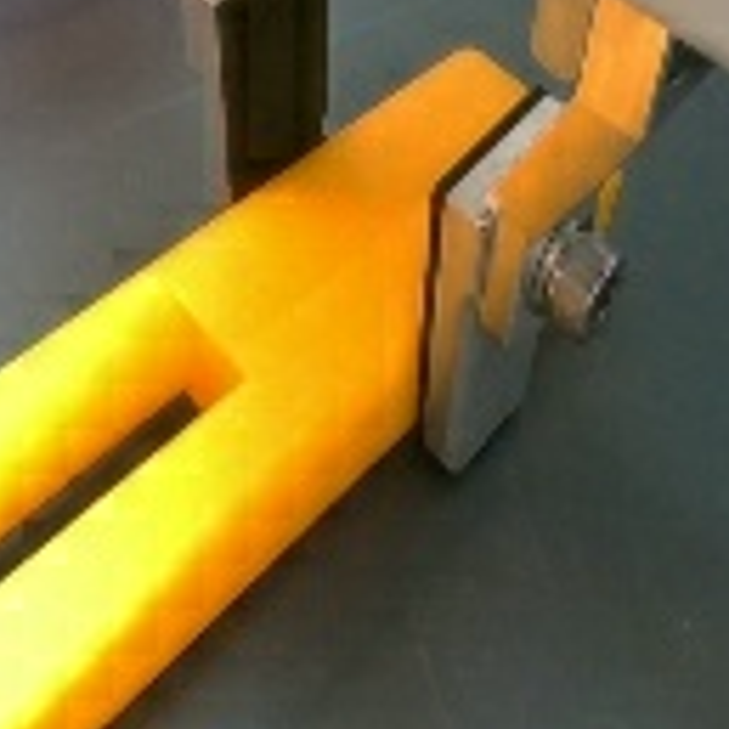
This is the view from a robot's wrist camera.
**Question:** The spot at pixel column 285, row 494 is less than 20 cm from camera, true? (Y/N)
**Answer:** Y

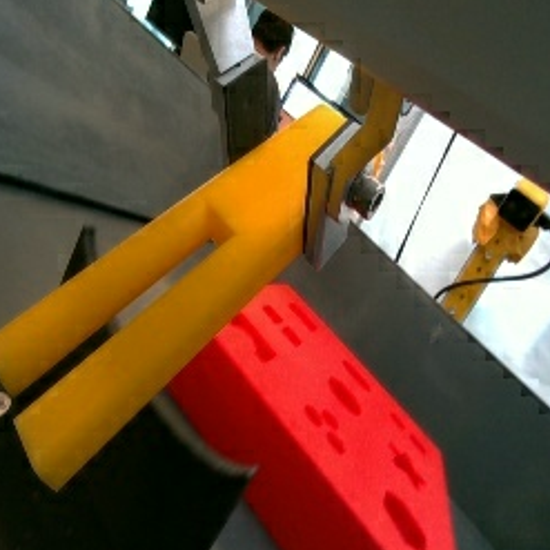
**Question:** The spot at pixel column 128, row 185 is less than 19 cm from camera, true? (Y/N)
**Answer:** N

